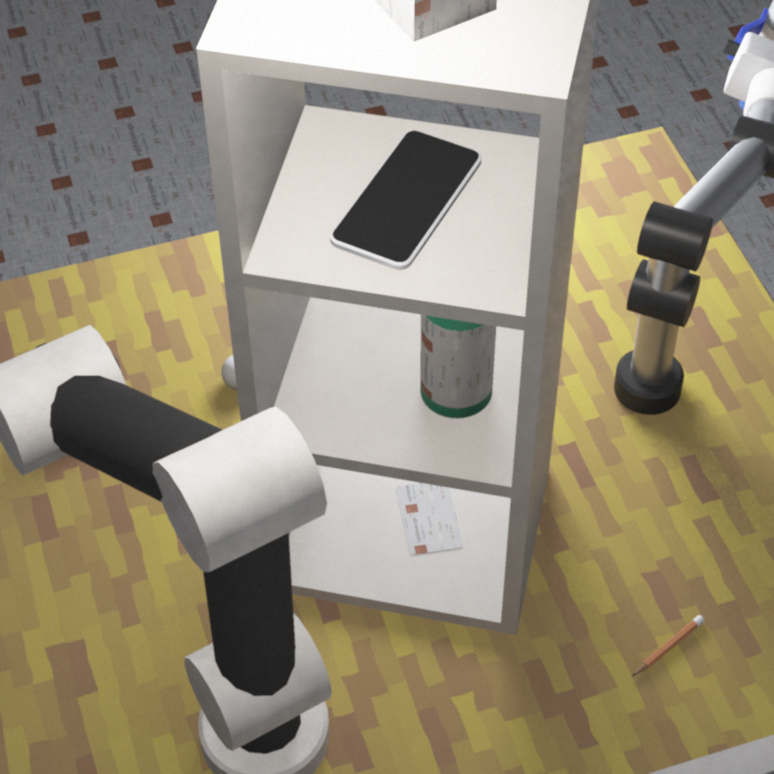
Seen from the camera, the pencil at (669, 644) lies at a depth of 1.67 m.
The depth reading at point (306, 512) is 1.29 m.
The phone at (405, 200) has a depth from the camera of 1.41 m.
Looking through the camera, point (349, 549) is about 1.74 m away.
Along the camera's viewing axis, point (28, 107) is 3.30 m out.
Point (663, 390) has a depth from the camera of 1.84 m.
